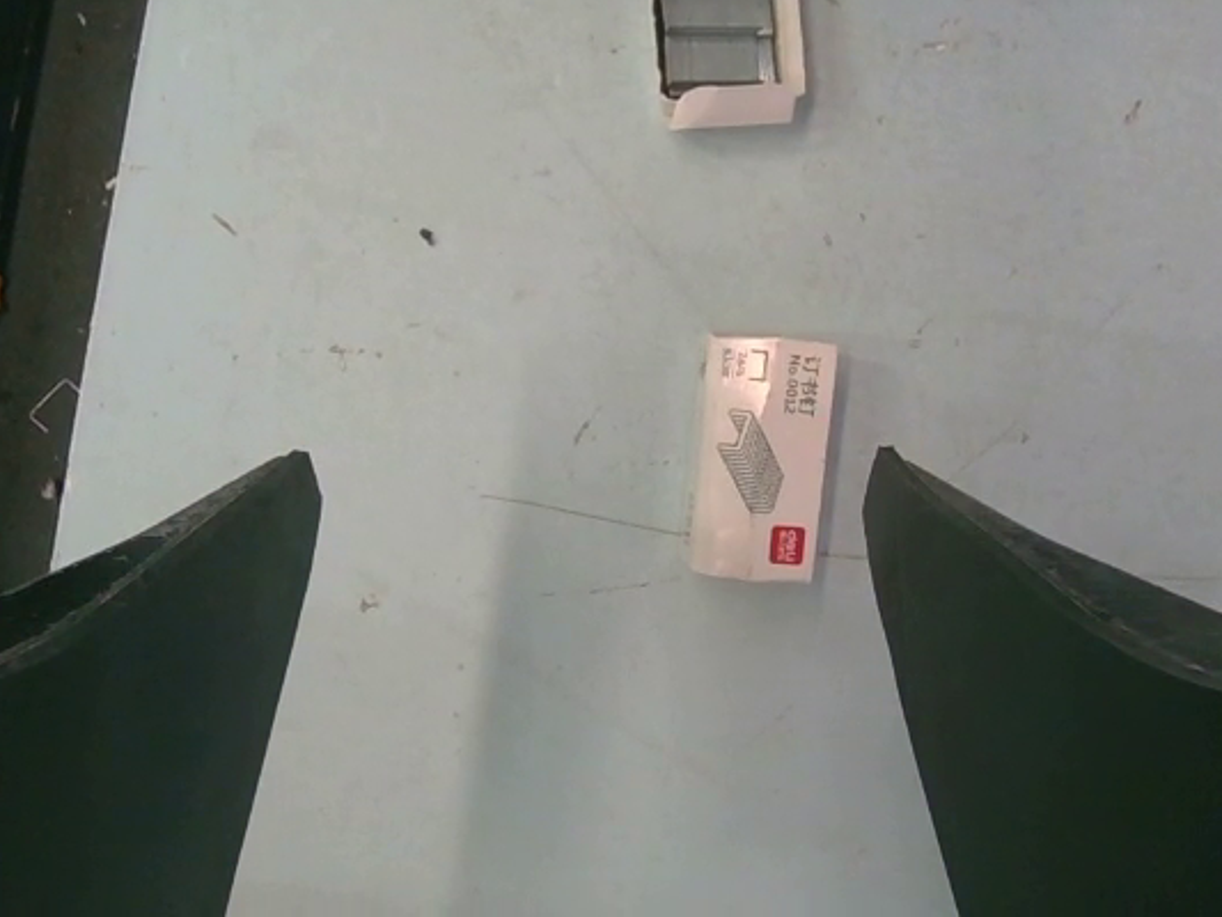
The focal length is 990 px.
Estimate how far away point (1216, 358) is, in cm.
25.5
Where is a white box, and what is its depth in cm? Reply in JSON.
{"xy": [769, 377], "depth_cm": 21.8}
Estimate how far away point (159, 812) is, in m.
0.095
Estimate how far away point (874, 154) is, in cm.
24.4
